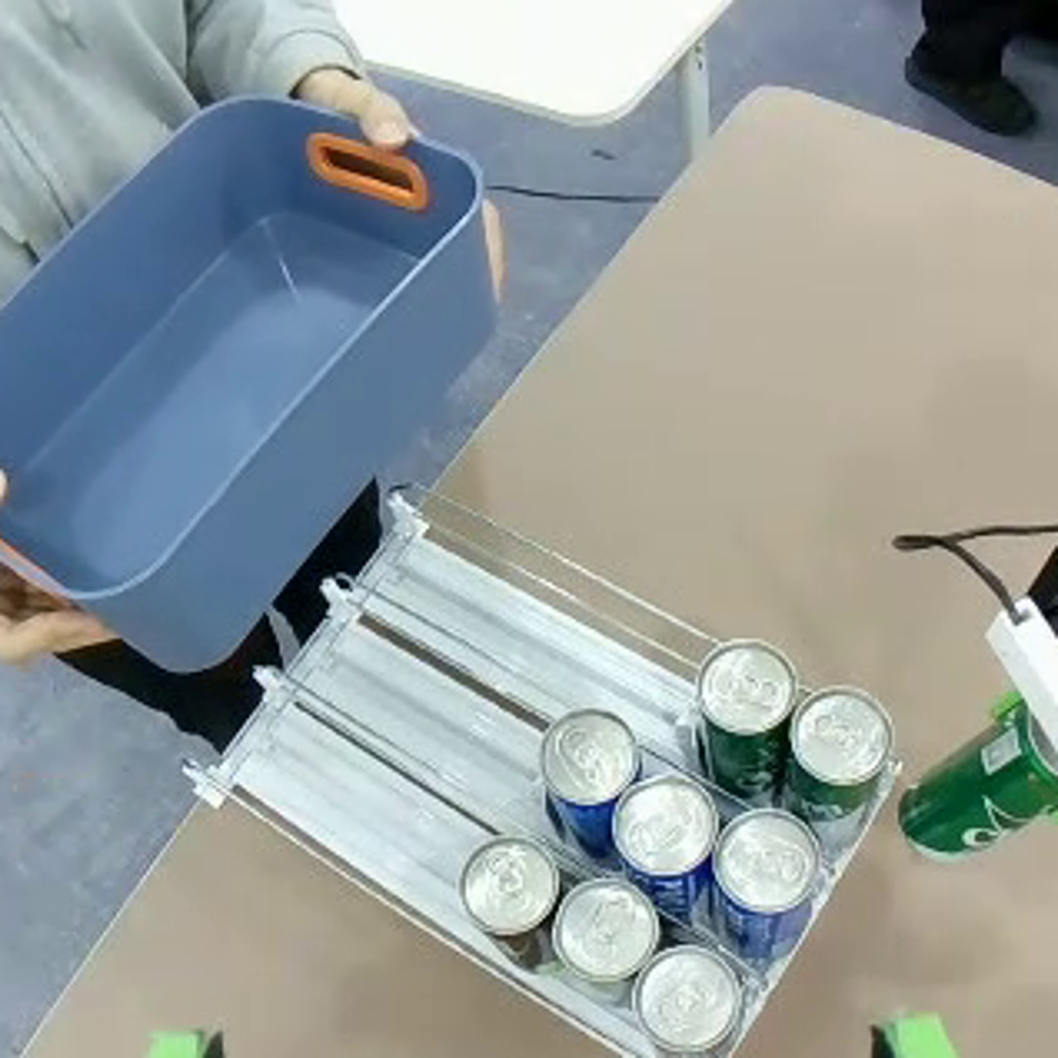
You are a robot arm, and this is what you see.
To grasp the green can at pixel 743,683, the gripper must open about 4 cm.
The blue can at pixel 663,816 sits 58 cm from the camera.
